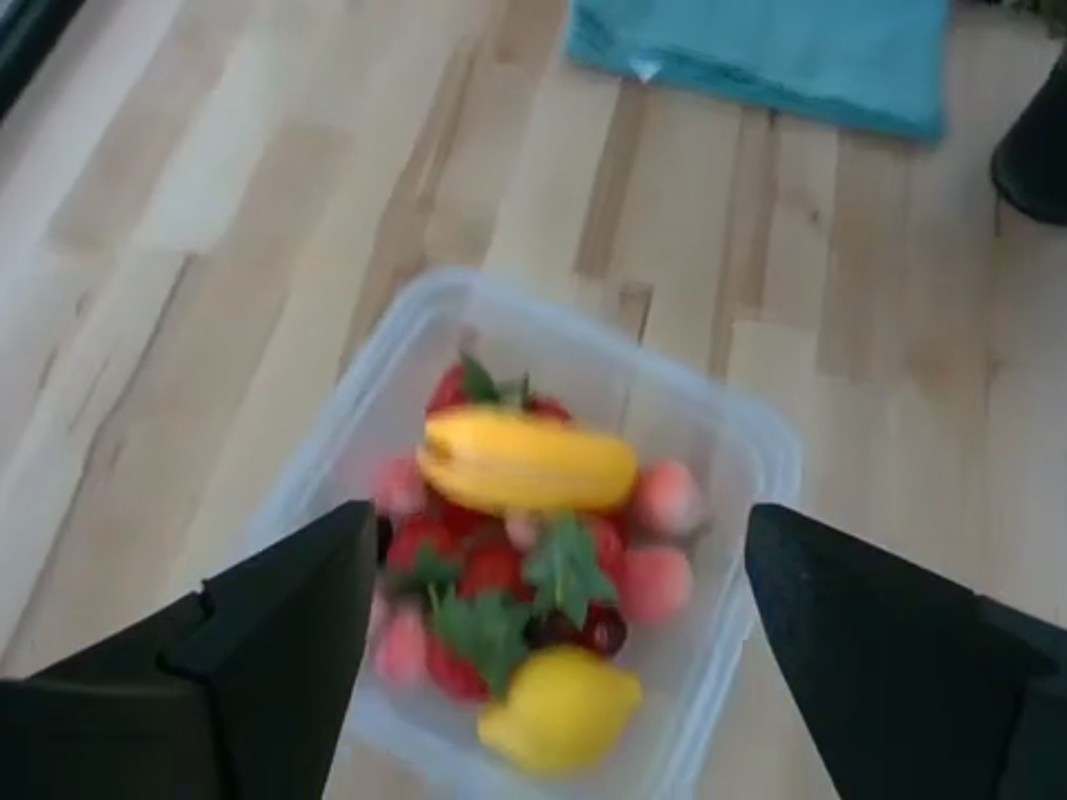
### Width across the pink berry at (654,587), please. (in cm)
About 3.0cm.

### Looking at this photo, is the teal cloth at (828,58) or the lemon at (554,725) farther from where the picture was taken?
The teal cloth.

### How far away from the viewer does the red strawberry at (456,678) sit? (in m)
About 0.273m.

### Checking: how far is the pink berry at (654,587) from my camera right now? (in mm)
About 288mm.

